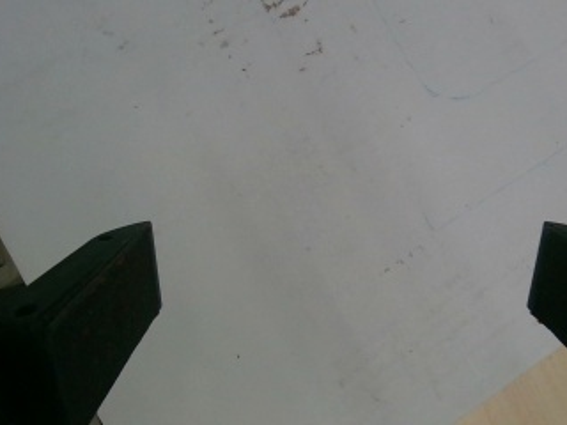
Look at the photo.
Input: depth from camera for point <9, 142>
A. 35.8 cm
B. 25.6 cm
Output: B
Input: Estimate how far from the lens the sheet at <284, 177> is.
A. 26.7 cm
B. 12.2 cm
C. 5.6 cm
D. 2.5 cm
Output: A
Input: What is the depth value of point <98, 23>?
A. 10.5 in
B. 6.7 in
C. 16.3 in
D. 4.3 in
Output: A
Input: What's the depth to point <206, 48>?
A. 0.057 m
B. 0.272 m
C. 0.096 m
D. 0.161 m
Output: B
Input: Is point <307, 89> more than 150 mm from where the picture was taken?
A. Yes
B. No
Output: A
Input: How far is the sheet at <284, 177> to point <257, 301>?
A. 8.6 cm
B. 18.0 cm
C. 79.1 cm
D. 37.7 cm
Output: A
